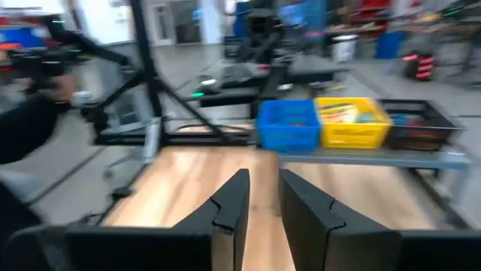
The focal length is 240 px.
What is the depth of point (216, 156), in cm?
77.6
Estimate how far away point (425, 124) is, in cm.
49.0
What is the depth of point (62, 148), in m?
2.787
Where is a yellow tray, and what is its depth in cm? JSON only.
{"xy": [346, 135], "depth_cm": 44.6}
